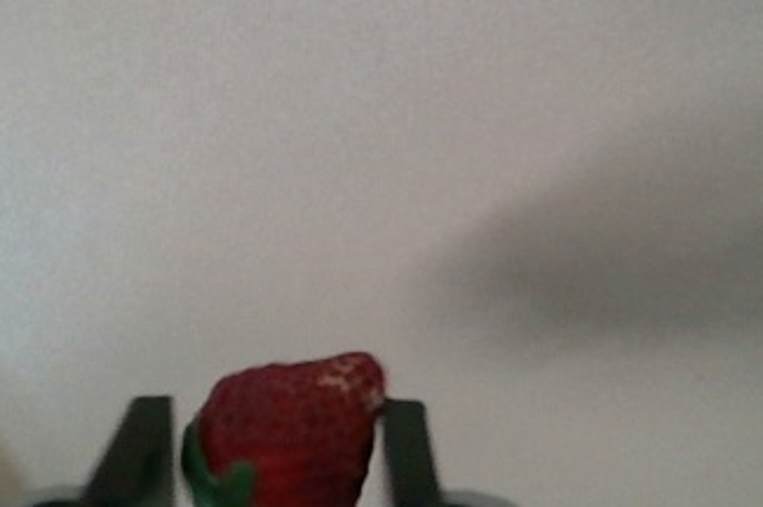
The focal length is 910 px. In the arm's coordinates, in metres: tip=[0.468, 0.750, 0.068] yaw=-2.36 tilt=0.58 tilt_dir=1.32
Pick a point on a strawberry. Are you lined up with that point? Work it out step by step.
Strawberry: at (278, 444)
Going straight down, the gripper lands at: (422, 279)
Error right in the picture ≈ 0.009 m (as if seen from straight overhead; perspective puts the point's pixel left of the landing spot)
Error up in the picture ≈ 0.018 m (as if seen from straight overhead; perspective puts the point's pixel below the landing spot)
Picture right, in the arm's axes = (cos(yaw), sin(yaw)) = (cos(-2.36), sin(-2.36)) = (-0.710, -0.704)
Picture up, in the arm's axes = (-sin(yaw), cos(yaw)) = (0.704, -0.710)
Move = error right × picture right + error up × picture up = 0.009 × (-0.710, -0.704) + 0.018 × (0.704, -0.710) = (0.006, -0.019) m
New position = tip + move = (0.468, 0.750) + (0.006, -0.019) = (0.474, 0.731) m
Length of the move = √(0.006² + (-0.019)²) = 0.01992 m
Lined up (within 0.02 m)? 0.01992 < 0.02, so yes
